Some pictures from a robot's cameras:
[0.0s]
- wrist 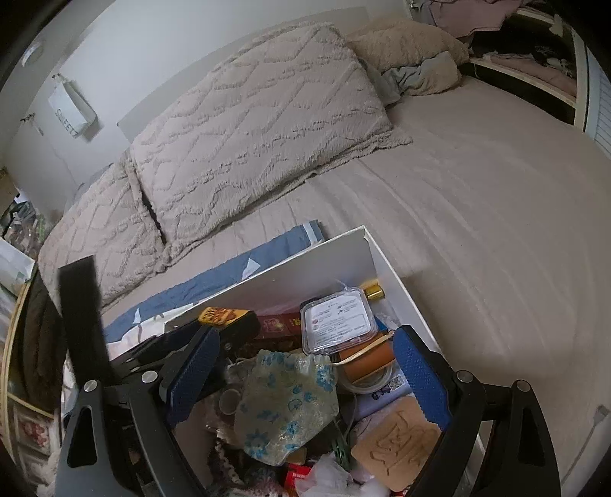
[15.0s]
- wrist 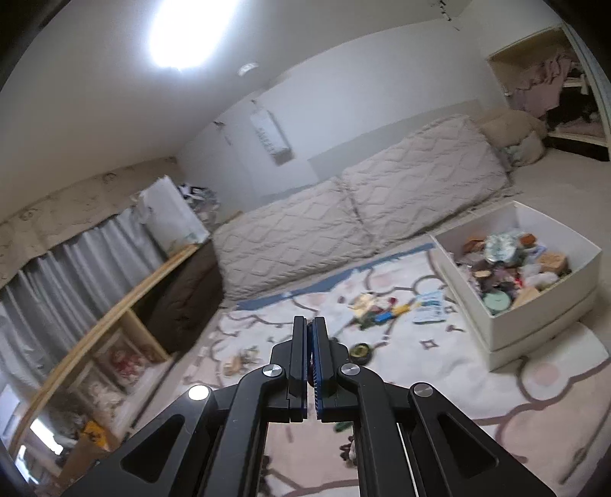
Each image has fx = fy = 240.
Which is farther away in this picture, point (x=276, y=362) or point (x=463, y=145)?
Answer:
point (x=463, y=145)
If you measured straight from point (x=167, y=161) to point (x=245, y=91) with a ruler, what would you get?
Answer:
about 74.1 cm
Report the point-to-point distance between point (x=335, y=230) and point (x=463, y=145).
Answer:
about 65.1 cm
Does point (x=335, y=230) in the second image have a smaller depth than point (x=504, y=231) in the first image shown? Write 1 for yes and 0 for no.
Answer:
0
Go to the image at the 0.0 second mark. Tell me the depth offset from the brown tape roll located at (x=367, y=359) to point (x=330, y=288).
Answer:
about 8.3 cm
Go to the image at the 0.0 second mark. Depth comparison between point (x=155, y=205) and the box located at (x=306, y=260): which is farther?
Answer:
point (x=155, y=205)
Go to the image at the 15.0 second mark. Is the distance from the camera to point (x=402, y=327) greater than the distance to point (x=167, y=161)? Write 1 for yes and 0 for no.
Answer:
0
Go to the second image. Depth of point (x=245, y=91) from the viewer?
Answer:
about 109.4 cm
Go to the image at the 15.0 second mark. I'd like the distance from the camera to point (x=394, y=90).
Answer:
about 99.9 cm
